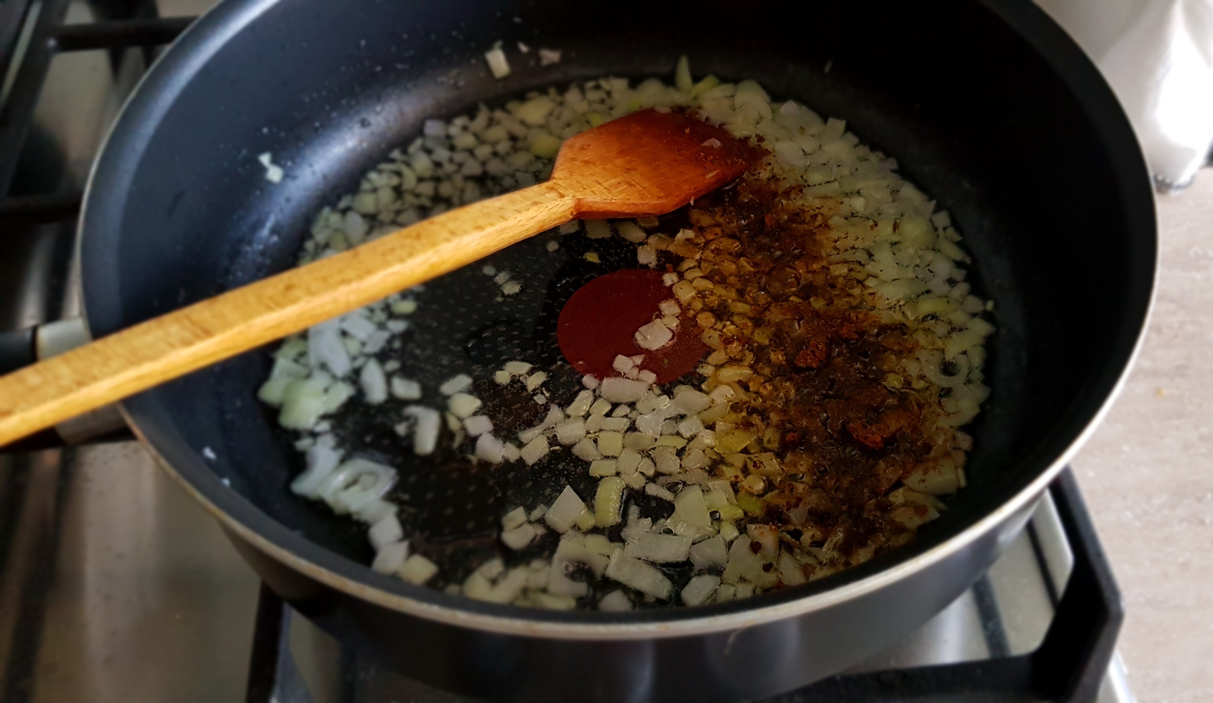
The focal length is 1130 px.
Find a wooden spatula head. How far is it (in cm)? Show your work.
Position in the image: (647, 165)
Opposite edges: (552, 177), (756, 150)
Apparent size = sqrt((756 - 552)^2 + (177 - 150)^2) = 206 px
Real size: about 5.9 cm
Distance = focal length * real size / apparent size = 1130 * 5.9 / 206 = 32.4 cm
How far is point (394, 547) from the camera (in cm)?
28.0
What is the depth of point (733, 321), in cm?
30.4
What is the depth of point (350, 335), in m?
0.313
